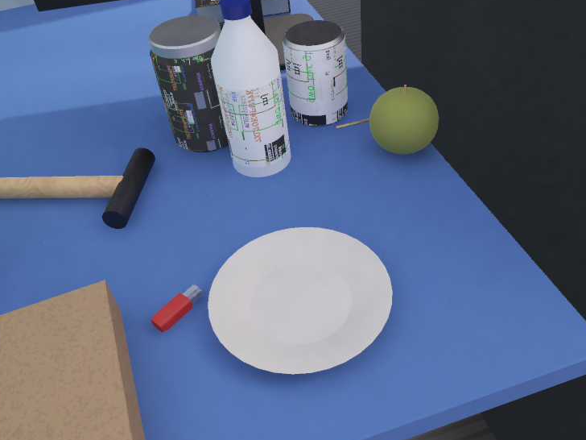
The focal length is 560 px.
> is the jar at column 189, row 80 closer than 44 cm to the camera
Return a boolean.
False
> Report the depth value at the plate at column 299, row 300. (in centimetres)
50.0
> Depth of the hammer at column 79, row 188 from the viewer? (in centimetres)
62.6
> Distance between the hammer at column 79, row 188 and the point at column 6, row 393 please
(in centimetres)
27.1
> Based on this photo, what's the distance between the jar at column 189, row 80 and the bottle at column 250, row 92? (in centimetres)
8.9
